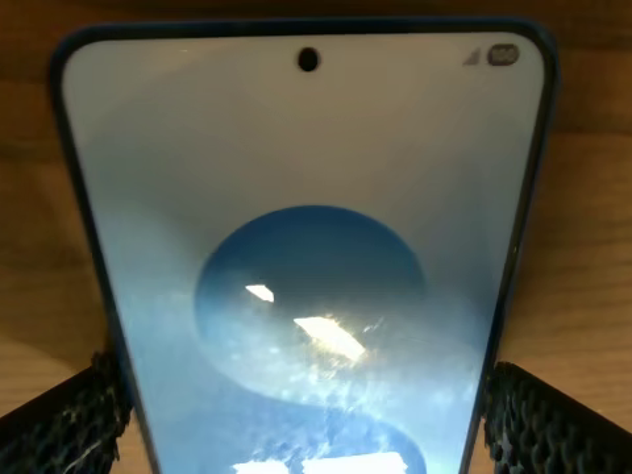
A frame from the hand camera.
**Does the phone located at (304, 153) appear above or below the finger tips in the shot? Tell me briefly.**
In the shot, the phone located at (304, 153) is above the finger tips.

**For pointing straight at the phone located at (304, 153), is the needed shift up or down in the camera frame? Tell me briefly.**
Shift up.

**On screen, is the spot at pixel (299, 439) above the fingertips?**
No.

